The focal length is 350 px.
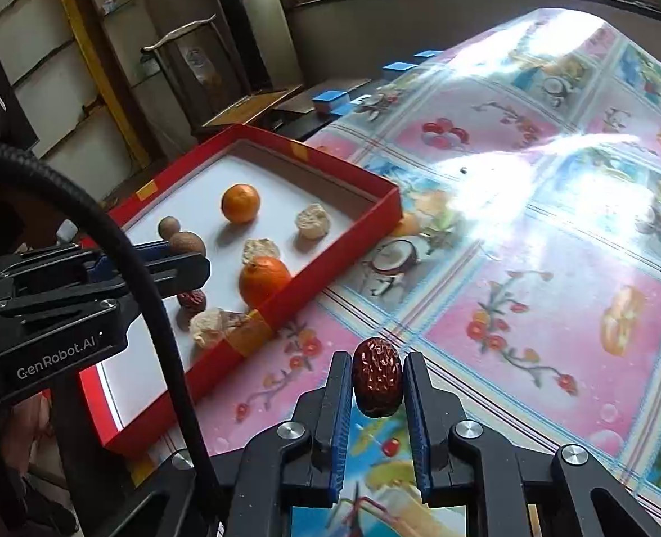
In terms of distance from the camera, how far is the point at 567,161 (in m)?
0.249

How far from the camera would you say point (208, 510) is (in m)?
0.063

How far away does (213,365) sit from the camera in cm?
19.0

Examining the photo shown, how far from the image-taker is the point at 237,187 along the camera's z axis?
0.276 meters

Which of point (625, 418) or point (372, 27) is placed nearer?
point (625, 418)

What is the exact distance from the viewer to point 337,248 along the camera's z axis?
0.707ft

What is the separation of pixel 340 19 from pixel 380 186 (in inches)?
67.38

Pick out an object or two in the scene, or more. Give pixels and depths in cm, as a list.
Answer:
- wrinkled dark red date (377, 375): 11.1 cm

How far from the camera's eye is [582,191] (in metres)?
0.220

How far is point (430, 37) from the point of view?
1.212 m

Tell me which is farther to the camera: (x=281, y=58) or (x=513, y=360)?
(x=281, y=58)

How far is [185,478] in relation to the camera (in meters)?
0.063

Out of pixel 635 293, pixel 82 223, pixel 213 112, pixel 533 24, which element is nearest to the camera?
pixel 82 223

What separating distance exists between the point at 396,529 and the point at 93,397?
211 millimetres

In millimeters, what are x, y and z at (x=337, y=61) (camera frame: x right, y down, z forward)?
(7, -1133, 1661)

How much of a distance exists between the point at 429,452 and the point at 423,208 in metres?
0.213

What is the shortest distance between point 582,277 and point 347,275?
0.156 meters

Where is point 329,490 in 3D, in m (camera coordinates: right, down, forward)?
(-0.002, 0.048, 0.064)
